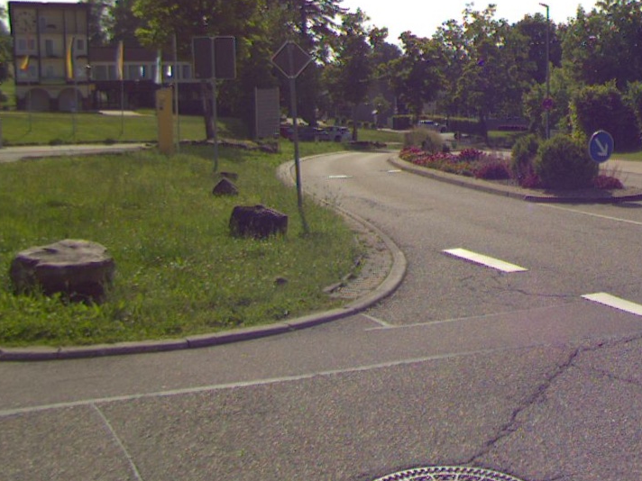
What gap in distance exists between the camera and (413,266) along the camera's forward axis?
9.09 meters

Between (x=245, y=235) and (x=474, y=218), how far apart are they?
419 cm

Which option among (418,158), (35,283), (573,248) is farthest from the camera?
(418,158)

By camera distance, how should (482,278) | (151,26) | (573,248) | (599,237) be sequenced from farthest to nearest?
(151,26) → (599,237) → (573,248) → (482,278)

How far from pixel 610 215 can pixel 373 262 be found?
513cm

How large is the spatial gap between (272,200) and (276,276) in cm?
511

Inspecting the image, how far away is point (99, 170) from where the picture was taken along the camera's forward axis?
16698mm

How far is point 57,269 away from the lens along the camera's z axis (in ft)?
24.0

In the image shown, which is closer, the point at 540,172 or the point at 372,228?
the point at 372,228

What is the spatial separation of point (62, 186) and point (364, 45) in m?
51.7

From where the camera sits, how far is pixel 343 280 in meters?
8.39

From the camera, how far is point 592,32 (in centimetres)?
4330

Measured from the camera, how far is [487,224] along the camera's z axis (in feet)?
40.4

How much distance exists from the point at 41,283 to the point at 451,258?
393 centimetres

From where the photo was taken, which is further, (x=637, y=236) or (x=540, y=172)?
(x=540, y=172)

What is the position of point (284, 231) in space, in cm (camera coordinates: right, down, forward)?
(-39, -11, 1063)

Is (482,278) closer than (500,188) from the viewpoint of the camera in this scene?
Yes

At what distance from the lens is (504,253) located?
31.8 feet

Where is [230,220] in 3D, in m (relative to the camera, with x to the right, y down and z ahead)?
(-0.98, -0.24, 10.63)

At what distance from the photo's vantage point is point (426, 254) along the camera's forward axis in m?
9.83

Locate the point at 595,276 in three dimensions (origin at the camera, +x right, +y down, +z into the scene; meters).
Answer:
(2.57, 0.36, 8.12)

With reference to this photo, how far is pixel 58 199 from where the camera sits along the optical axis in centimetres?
1245

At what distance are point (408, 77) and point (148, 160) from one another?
55957 mm
